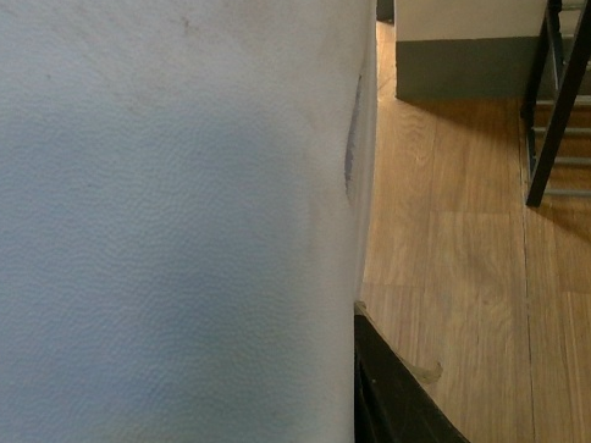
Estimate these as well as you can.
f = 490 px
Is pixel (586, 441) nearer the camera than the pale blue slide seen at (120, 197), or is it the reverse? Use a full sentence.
From the camera's viewpoint, the closer of pixel (586, 441) and the pale blue slide seen at (120, 197) is the pale blue slide seen at (120, 197).

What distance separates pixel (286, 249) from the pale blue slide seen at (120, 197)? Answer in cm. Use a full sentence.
Measured in 3D, the distance from pixel (286, 249) to the pale blue slide seen at (120, 197) is 2.2 centimeters.

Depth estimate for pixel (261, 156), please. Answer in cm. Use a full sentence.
In this image, the depth of pixel (261, 156) is roughly 6.2 centimeters.

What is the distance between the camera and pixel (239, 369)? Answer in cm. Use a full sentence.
Judging by eye, pixel (239, 369) is 6.1 centimeters from the camera.

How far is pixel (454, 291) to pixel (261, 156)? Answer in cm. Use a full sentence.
Going straight from pixel (454, 291) to pixel (261, 156) covers 62.4 centimeters.

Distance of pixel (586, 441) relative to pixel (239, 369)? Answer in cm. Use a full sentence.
Measured point to point, pixel (239, 369) and pixel (586, 441) are 61.2 centimeters apart.

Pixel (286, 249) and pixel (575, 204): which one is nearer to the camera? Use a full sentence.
Between pixel (286, 249) and pixel (575, 204), the one closer to the camera is pixel (286, 249).

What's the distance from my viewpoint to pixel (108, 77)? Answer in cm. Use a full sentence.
Along the camera's viewing axis, pixel (108, 77) is 5.9 centimeters out.

